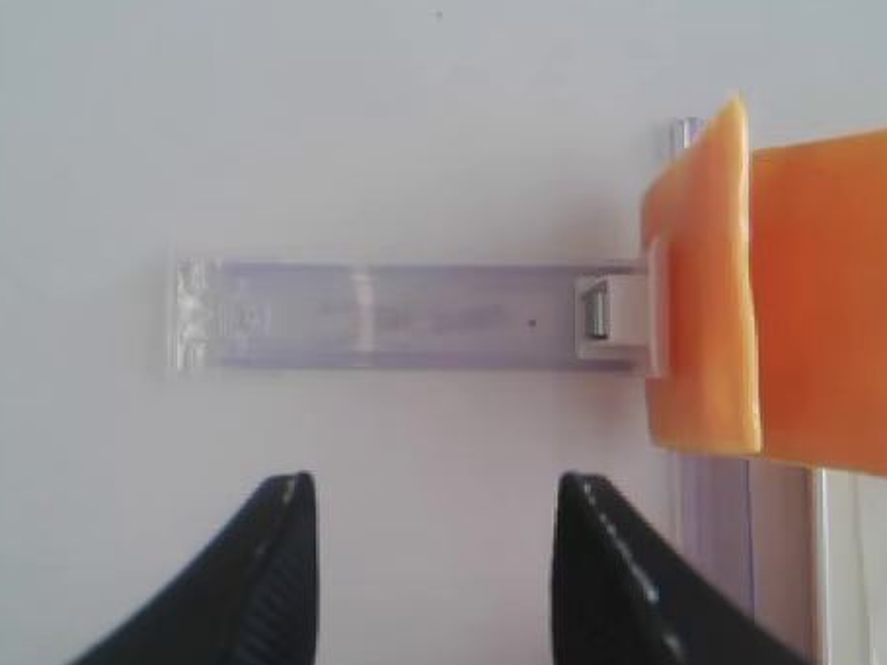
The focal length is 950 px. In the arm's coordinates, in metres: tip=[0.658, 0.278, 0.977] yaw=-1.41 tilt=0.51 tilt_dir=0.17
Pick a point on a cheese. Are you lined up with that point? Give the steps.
Cheese: at (790, 309)
Going straight down, the gripper lands at: (428, 458)
Offset right in the image ≈ 0.099 m
Offset up in the image ≈ 0.042 m
Image right, in the arm's axes = (cos(yaw), sin(yaw)) = (cos(-1.41), sin(-1.41)) = (0.160, -0.987)
Image up, in the arm's axes = (-sin(yaw), cos(yaw)) = (0.987, 0.160)
Move = offset right × image right + offset up × image up = 0.099 × (0.160, -0.987) + 0.042 × (0.987, 0.160) = (0.057, -0.091) m
New position = tip + move = (0.658, 0.278) + (0.057, -0.091) = (0.715, 0.187) m
Length of the move = √(0.057² + (-0.091)²) = 0.107 m
Lined up (within 0.02 m)? 0.107 ≥ 0.02, so no
